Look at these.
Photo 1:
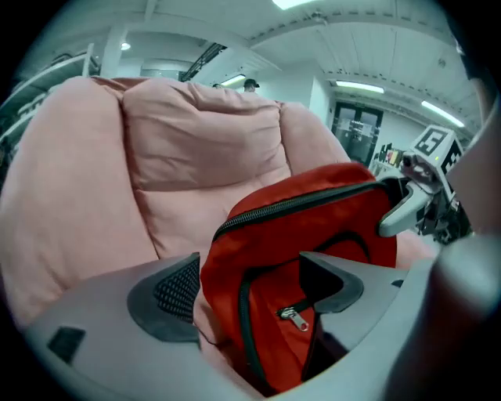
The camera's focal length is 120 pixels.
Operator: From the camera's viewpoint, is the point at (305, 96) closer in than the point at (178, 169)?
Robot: Nope.
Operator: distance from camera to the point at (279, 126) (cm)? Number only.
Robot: 31.7
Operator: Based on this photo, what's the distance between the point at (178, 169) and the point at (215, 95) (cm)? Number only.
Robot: 15.4
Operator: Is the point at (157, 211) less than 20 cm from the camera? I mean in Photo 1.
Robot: Yep.
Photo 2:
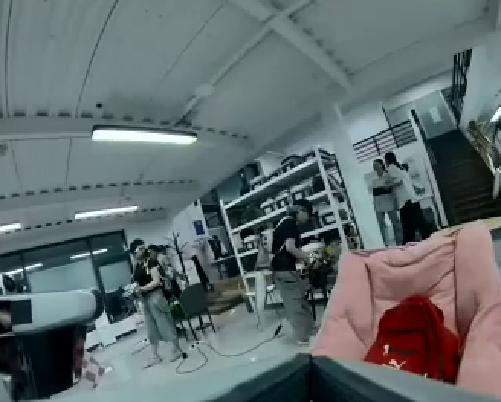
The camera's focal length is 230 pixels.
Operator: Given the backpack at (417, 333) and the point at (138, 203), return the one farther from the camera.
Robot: point at (138, 203)
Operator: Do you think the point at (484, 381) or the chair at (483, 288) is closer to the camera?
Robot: point at (484, 381)
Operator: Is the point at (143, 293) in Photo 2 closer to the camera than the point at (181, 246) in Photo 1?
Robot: Nope.
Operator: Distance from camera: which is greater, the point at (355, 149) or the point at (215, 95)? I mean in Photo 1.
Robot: point at (355, 149)
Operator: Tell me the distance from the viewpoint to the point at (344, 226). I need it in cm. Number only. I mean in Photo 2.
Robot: 279.6
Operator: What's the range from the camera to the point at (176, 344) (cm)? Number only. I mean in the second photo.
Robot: 274.0
